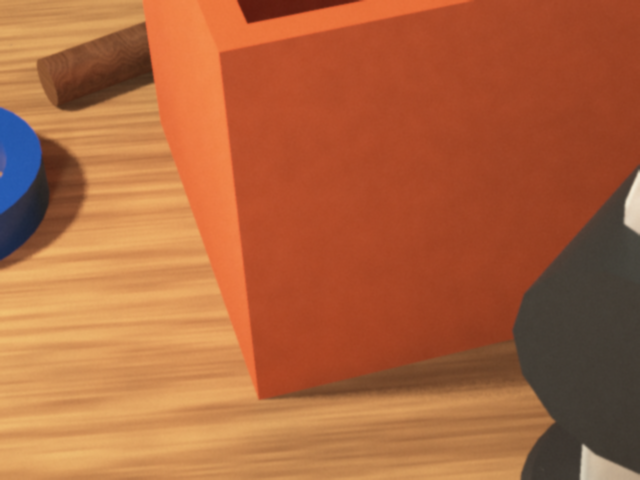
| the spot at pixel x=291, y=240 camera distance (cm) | 63.1 |
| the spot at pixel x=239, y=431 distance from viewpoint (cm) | 66.7 |
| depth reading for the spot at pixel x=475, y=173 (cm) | 63.5 |
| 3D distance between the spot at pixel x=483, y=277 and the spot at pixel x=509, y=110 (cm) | 8.1 |
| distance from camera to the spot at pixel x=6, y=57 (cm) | 87.8 |
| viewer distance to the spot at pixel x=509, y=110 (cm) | 62.0 |
